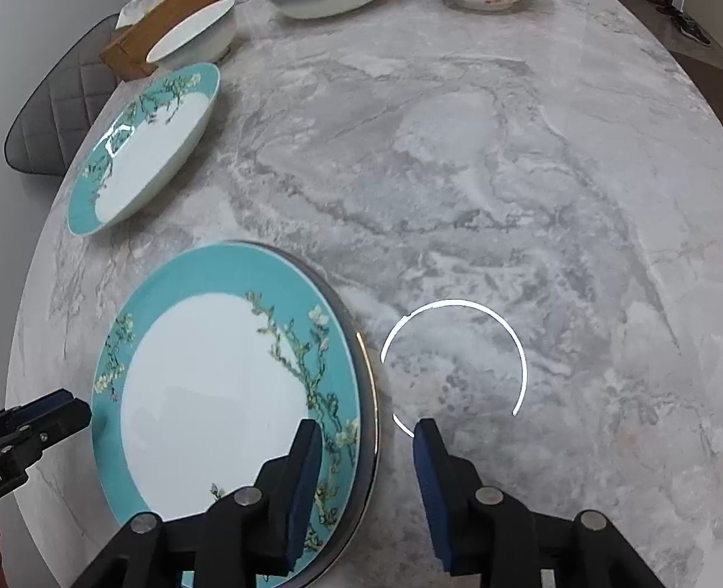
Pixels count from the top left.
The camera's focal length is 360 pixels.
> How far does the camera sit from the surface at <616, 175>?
6 in.
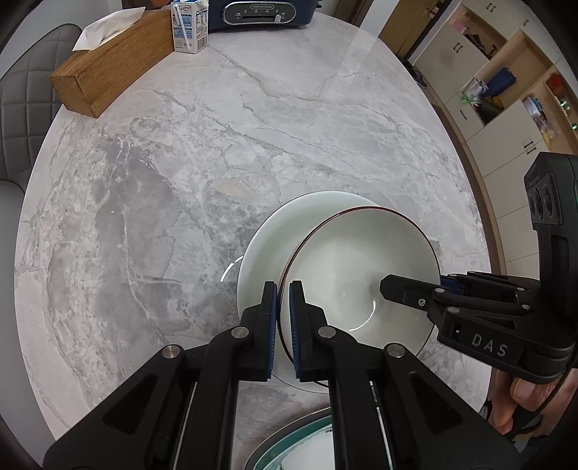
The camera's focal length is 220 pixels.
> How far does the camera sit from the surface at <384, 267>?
7 in.
